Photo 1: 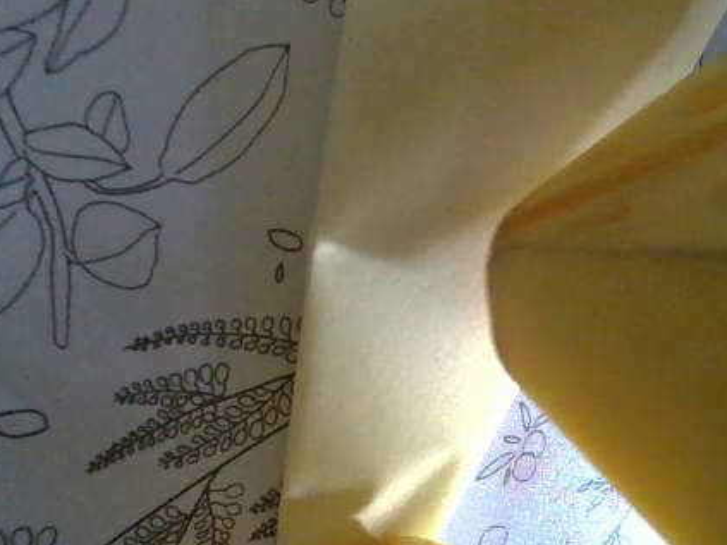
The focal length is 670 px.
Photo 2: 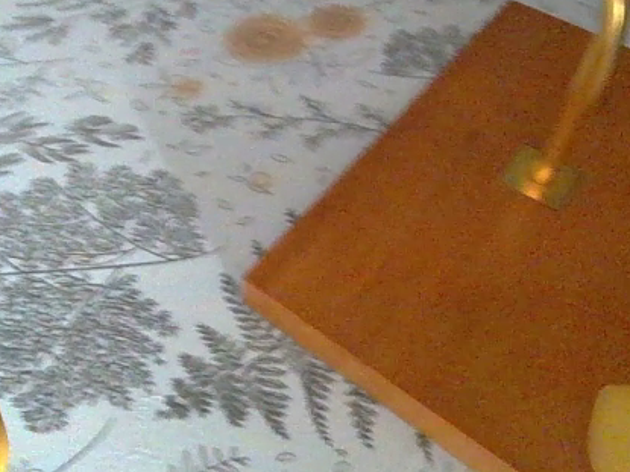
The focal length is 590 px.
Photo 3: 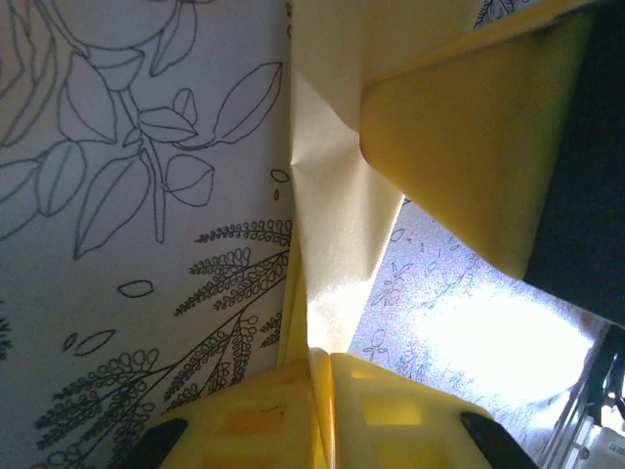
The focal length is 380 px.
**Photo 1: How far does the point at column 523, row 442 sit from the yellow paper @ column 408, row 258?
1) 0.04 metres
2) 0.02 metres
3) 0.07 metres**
1) 0.04 metres

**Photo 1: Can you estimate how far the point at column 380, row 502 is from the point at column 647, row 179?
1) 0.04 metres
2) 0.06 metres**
2) 0.06 metres

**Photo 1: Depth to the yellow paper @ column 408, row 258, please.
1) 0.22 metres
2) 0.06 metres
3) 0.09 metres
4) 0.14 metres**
3) 0.09 metres

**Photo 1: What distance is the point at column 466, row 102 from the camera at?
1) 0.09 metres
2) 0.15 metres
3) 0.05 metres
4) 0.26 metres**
1) 0.09 metres

